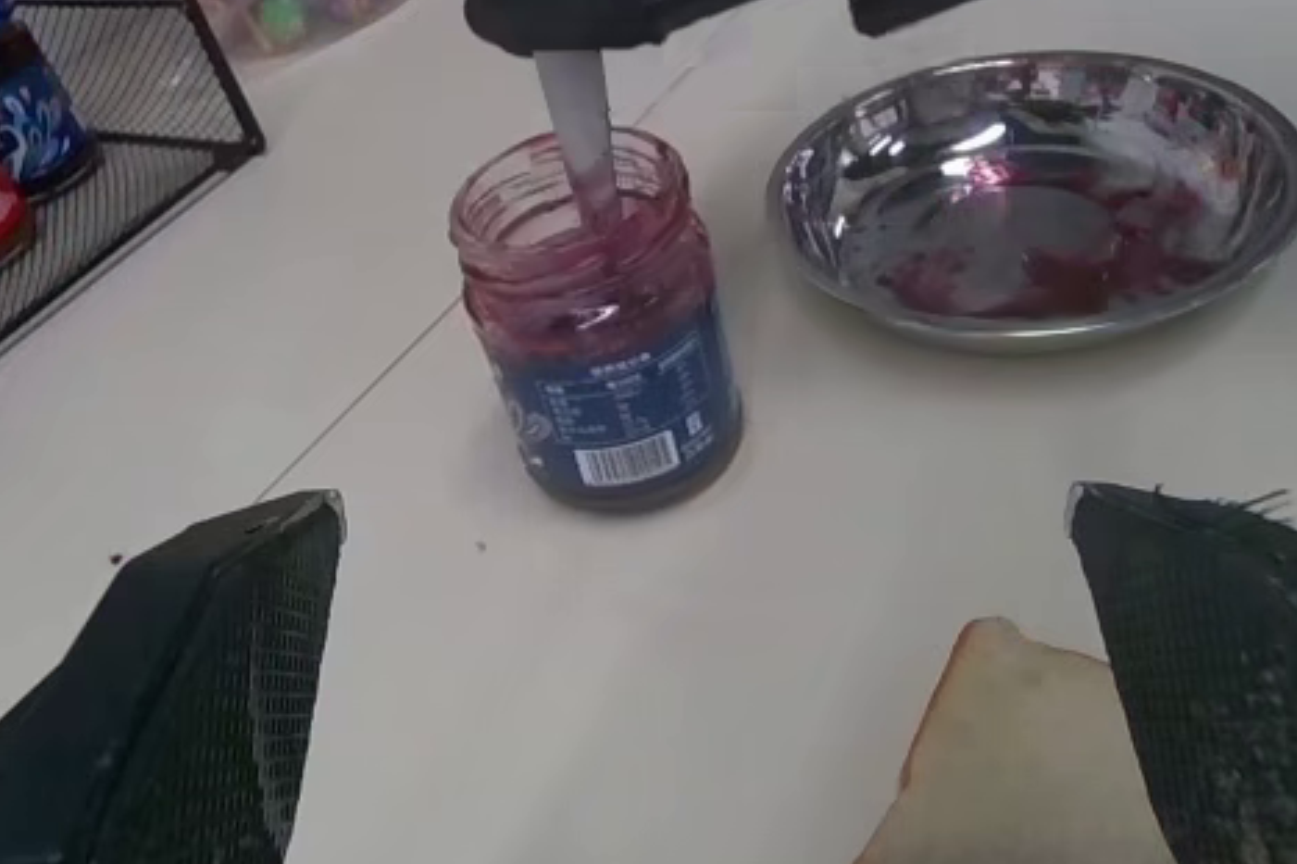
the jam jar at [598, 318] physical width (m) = 0.056
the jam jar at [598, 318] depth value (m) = 0.249
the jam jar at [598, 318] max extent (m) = 0.087
